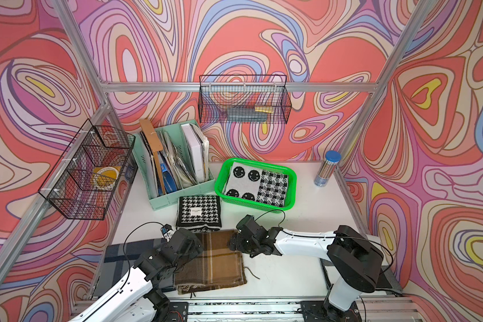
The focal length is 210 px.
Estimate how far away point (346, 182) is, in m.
1.193
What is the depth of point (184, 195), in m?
1.019
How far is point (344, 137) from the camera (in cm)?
114.0
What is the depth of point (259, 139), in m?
1.157
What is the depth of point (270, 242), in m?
0.638
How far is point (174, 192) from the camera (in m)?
0.986
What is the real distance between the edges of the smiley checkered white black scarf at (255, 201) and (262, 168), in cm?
18.1
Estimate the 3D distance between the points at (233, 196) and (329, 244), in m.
0.542
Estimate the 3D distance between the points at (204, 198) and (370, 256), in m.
0.688
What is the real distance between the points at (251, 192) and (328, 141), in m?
0.534
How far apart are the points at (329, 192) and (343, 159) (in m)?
0.252
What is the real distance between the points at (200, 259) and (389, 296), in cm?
74.7
